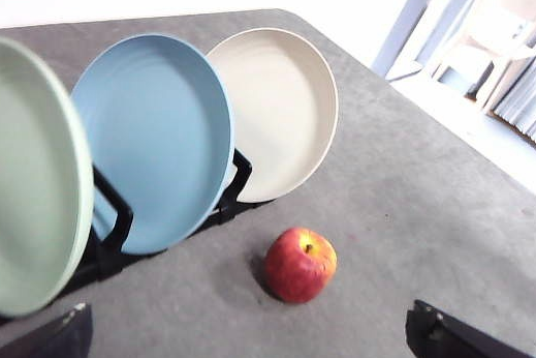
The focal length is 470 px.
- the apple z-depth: 461 millimetres.
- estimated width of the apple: 68 millimetres.
